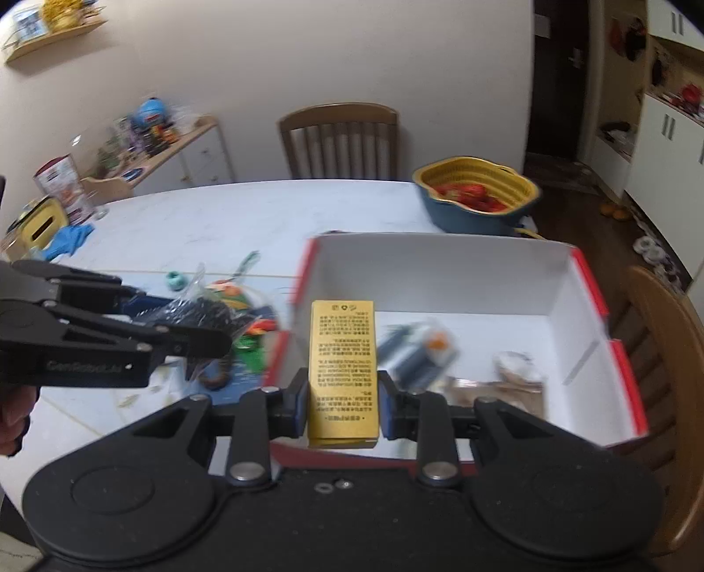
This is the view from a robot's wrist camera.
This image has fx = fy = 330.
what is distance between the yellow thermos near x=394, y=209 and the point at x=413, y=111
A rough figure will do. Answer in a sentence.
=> The camera can't see the yellow thermos from here.
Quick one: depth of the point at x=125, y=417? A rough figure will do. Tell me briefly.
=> Around 32 centimetres.
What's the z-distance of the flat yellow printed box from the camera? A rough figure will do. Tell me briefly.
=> Around 13 centimetres.
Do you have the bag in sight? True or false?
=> true
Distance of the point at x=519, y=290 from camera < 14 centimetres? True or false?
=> false
